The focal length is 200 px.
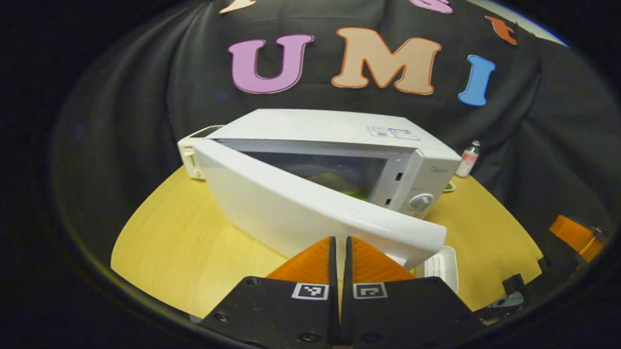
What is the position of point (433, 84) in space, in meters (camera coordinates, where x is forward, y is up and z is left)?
(0.497, 0.354, -0.408)

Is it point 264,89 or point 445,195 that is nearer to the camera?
point 445,195

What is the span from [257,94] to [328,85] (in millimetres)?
244

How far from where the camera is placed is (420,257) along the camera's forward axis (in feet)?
0.42

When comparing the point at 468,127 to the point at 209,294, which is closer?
the point at 209,294

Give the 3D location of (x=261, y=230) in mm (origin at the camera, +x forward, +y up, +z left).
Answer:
(286, -99, 79)

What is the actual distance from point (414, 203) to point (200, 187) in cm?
56.3

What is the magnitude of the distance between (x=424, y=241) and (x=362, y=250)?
0.05m

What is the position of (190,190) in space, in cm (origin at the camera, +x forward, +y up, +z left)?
(50.7, -5.7, 36.6)

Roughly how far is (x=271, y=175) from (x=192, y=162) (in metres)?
0.45

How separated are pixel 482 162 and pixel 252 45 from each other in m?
1.06

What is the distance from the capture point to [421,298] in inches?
2.19

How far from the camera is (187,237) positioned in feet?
1.16

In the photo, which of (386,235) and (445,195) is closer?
(386,235)

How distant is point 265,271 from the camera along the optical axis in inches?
12.10

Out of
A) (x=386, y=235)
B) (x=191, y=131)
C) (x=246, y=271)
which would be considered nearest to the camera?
(x=386, y=235)

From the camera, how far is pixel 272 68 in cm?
53.7

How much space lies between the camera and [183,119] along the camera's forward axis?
63.7 cm

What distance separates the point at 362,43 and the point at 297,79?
246 mm

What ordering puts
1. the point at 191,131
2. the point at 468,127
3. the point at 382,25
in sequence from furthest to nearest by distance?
the point at 191,131 > the point at 468,127 > the point at 382,25

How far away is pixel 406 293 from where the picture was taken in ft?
0.20

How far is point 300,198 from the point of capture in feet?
0.53

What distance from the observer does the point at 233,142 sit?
0.26m
